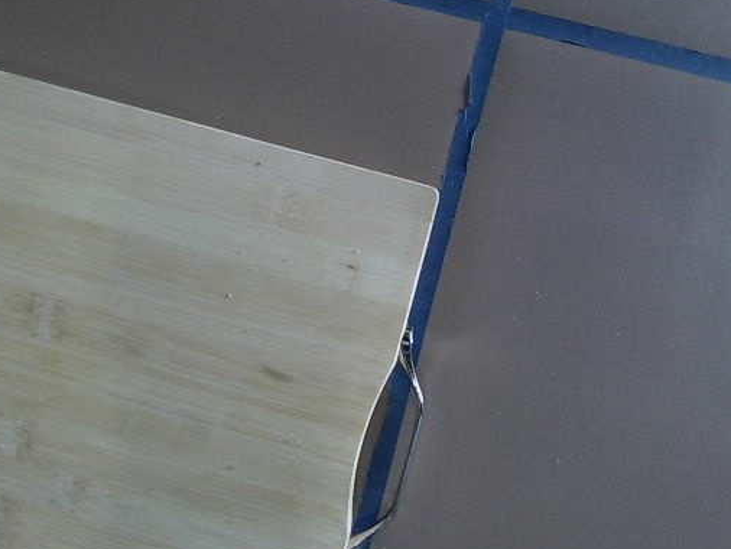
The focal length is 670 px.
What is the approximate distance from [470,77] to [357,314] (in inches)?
4.73

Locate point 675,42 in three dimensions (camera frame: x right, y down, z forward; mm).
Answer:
(141, -105, 294)

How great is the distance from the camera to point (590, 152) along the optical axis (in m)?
0.300

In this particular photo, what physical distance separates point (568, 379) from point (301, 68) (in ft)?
0.623

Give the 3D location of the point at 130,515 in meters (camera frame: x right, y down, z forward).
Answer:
(-0.108, 0.111, 0.316)

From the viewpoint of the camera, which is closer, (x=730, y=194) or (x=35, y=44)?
(x=730, y=194)

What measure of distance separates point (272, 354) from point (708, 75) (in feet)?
0.772

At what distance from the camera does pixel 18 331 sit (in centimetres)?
31.5

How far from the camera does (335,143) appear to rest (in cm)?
30.8

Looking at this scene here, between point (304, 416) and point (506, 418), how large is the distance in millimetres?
94

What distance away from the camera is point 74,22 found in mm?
316

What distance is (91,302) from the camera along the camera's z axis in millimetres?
312

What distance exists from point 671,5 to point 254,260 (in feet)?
0.727

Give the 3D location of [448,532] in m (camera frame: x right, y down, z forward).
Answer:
(0.039, 0.121, 0.316)

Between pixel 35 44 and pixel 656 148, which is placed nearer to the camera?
pixel 656 148

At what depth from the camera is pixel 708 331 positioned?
11.85 inches

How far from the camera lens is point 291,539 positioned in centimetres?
31.2

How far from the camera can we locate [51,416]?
1.039ft

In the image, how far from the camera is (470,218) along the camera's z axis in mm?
306

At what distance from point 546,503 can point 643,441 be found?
54mm
